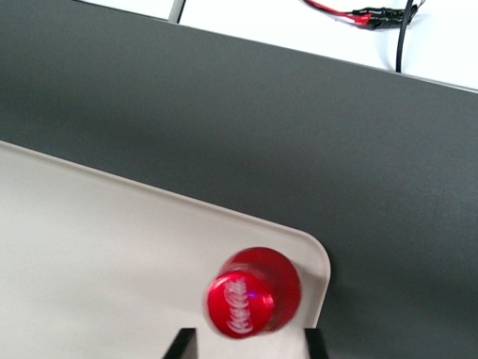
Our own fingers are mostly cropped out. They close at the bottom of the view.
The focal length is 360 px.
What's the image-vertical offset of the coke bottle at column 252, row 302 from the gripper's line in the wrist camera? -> I'd say 2.3 cm up.
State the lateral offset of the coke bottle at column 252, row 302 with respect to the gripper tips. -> Should be 0.4 cm right.
